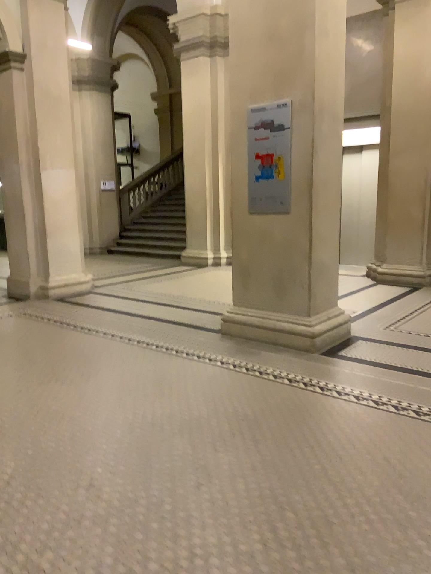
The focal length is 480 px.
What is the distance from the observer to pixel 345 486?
2.17m

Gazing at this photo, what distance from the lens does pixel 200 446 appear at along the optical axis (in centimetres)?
257

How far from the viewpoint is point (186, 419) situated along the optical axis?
289cm

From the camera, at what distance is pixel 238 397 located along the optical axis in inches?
126

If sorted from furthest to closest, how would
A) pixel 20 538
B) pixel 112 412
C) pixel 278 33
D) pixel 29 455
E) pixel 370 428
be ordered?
pixel 278 33
pixel 112 412
pixel 370 428
pixel 29 455
pixel 20 538

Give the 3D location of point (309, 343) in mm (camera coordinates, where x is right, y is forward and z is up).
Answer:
(824, 4137, -540)

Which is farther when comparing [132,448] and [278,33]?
[278,33]

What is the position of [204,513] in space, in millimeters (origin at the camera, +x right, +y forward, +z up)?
(-43, 2012, -981)

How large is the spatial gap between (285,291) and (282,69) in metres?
1.85

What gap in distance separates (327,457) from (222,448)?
1.79ft

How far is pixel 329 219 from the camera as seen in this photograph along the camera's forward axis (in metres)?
4.11

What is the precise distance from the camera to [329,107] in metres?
4.00

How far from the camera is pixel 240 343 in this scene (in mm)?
4363

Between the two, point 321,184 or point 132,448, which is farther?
point 321,184

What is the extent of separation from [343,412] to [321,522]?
3.49 ft

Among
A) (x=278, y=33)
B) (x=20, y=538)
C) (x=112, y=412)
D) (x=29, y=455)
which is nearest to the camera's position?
(x=20, y=538)

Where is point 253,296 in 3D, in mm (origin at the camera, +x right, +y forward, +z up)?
(362, 4422, -142)

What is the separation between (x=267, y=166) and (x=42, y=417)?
266cm

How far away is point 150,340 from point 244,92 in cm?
242

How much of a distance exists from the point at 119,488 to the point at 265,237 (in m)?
2.60

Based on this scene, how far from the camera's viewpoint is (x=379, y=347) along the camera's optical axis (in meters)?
4.21

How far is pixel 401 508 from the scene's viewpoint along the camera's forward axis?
2014 mm

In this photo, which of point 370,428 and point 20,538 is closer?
point 20,538
